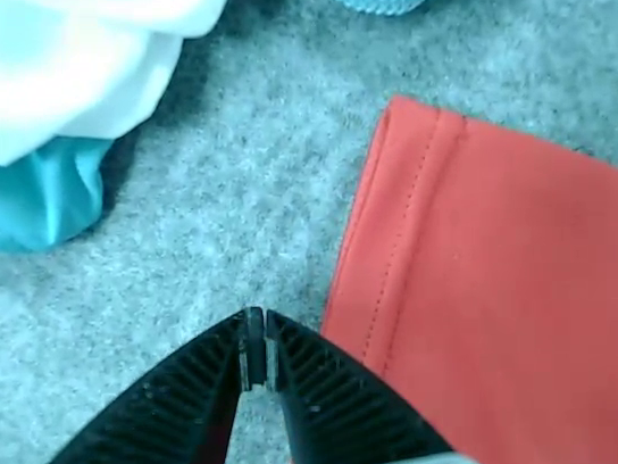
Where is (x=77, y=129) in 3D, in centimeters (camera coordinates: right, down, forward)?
(-5.1, -2.3, 11.1)

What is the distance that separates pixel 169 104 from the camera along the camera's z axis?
133 mm

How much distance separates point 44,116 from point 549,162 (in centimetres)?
12.0

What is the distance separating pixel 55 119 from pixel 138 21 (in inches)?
1.04

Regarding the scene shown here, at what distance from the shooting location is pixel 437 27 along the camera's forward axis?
135mm

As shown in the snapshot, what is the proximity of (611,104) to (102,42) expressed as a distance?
12.6cm

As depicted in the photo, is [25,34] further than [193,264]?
No

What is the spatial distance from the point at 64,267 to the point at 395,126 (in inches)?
3.72

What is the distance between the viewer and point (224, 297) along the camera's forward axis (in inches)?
5.42

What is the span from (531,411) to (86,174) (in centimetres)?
13.0

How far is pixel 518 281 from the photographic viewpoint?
0.139 m

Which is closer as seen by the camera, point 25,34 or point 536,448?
point 25,34

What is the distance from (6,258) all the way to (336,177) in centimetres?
9.1

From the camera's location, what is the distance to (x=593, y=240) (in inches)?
5.48

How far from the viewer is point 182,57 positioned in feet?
0.433

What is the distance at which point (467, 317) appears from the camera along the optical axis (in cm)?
13.9

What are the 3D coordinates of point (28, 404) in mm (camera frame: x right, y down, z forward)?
(-77, 47, 138)

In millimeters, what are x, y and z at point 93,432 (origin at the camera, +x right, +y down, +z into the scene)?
(-35, 33, 83)

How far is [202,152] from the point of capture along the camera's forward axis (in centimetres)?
13.4

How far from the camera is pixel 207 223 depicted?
13.6 centimetres

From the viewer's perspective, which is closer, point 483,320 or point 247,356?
point 247,356
